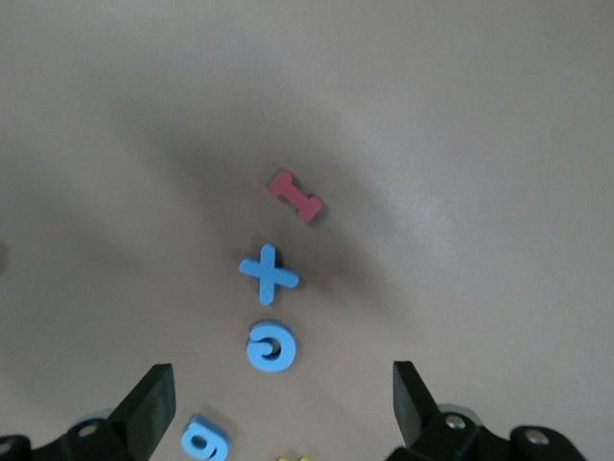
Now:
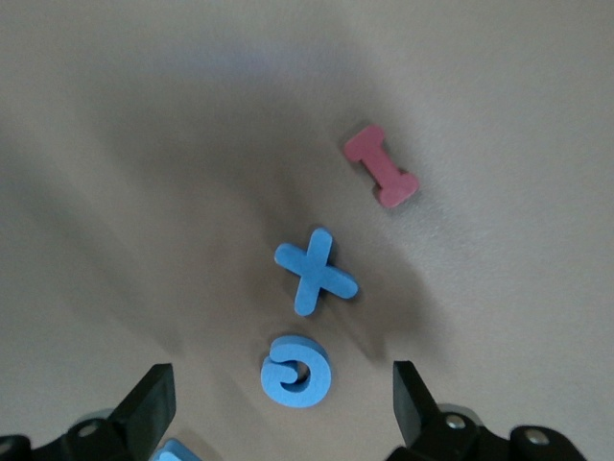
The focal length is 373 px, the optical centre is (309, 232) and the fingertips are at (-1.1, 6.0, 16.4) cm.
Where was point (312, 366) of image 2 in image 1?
[280, 339]
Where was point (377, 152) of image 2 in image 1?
[291, 187]
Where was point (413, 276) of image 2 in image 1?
[337, 263]
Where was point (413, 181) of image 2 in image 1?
[318, 201]
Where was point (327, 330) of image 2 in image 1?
[286, 311]
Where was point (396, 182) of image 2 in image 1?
[307, 204]
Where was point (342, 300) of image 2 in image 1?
[290, 289]
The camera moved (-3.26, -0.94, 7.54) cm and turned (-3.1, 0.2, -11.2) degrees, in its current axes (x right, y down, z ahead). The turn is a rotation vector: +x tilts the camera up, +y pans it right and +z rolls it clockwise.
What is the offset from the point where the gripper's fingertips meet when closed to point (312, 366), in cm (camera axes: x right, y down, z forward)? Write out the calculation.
In image 1: (280, 339)
Lens distortion: small
Corrected for the turn = (280, 339) rotated by (3.1, -0.2, 11.2) degrees = (261, 310)
Disparity in y = 310 - 366 = -56 px
Pixels from centre = 310 - 232 = 78 px
Depth = (focal length * move down - pixels from centre * move ahead) / disparity = (373 * (-0.94) - 78 * 7.54) / (-56) = (-350.62 - 588.12) / (-56) = -938.74 / (-56) = 16.8 cm
Right of the camera = (x - centre x) * depth / focal length = (312 - 309) * 16.8 / 373 = 0.1 cm
Down from the camera = (y - centre y) * depth / focal length = (366 - 232) * 16.8 / 373 = 6.0 cm
Offset = (right, down, depth) - fingertips = (0.1, 6.0, 16.8) - (-1.1, 6.0, 16.4) = (1.2, 0.0, 0.4) cm
Between the fingers? yes
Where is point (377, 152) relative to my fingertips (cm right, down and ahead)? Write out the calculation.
In image 1: (291, 187)
Lens distortion: small
Corrected for the turn = (291, 187) rotated by (3.1, -0.2, 11.2) degrees = (301, 164)
Disparity in x = 301 - 377 = -76 px
Pixels from centre = 301 - 309 = -8 px
Depth = (focal length * move right - pixels from centre * move ahead) / disparity = (373 * (-3.26) - (-8) * 7.54) / (-76) = (-1215.98 - (-60.32)) / (-76) = -1155.66 / (-76) = 15.2 cm
Right of the camera = (x - centre x) * depth / focal length = (377 - 309) * 15.2 / 373 = 2.8 cm
Down from the camera = (y - centre y) * depth / focal length = (152 - 232) * 15.2 / 373 = -3.3 cm
Offset = (right, down, depth) - fingertips = (2.8, -3.3, 15.2) - (-1.1, 6.0, 16.4) = (3.9, -9.3, -1.2) cm
Between the fingers? no
